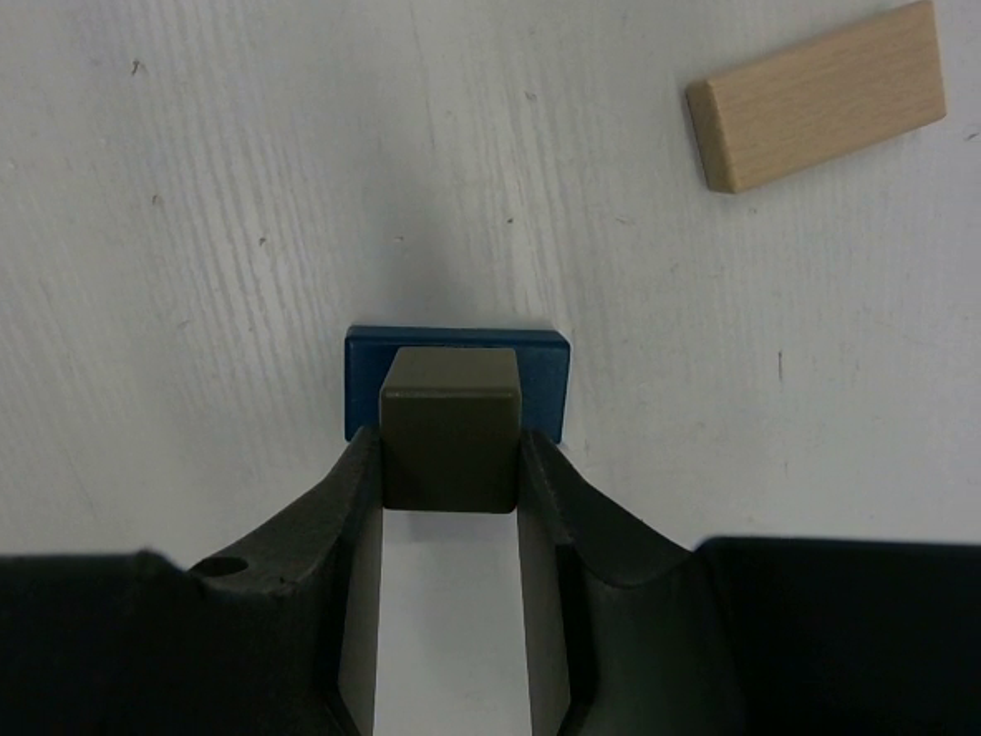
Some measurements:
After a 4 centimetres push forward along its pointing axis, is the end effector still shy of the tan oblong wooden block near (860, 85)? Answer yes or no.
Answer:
Yes
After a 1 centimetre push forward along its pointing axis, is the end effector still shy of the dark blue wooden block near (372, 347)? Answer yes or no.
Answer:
Yes
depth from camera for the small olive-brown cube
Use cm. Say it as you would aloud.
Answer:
Thirteen centimetres
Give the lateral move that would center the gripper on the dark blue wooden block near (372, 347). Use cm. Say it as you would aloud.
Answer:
Two centimetres to the left
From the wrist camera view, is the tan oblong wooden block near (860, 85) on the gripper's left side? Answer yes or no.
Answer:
No
